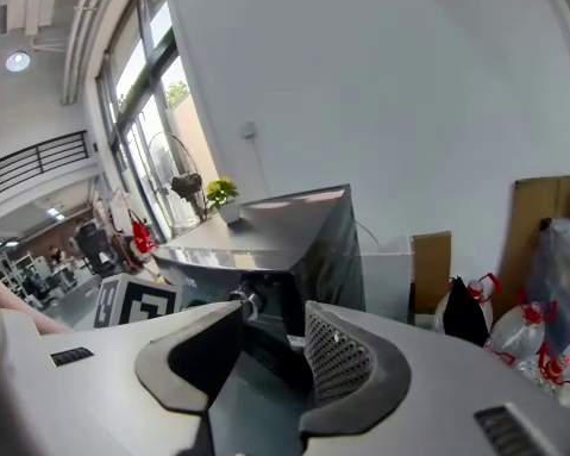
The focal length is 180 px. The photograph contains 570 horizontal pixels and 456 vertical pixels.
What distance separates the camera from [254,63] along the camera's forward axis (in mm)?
774

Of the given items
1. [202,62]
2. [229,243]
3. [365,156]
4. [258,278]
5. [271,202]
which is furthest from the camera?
[202,62]

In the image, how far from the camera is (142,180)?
8.069ft

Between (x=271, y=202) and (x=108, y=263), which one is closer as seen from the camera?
(x=271, y=202)

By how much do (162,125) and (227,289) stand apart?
2.29 m

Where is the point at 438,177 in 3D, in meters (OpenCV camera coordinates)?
(0.707, -0.217, 0.672)

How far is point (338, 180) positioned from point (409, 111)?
471mm

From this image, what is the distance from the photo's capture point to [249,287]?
0.965ft

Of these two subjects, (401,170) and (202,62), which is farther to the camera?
(202,62)

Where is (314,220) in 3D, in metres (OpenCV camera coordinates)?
(0.067, -0.016, 0.400)

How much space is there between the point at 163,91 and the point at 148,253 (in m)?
2.45

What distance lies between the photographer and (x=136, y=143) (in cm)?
210.7

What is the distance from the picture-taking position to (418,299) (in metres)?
0.90

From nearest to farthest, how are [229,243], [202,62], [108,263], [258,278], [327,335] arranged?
[327,335]
[258,278]
[229,243]
[202,62]
[108,263]

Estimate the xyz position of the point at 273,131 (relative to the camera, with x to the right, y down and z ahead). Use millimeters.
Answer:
(-62, -543, 931)

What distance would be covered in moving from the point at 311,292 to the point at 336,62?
0.95 meters

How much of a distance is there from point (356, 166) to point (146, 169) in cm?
291.4

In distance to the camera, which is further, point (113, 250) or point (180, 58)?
point (113, 250)

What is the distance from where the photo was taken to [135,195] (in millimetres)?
2640

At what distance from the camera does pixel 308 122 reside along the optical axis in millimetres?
826

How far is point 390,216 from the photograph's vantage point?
858 mm

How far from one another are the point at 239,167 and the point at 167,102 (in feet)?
5.03

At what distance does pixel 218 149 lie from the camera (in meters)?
1.15
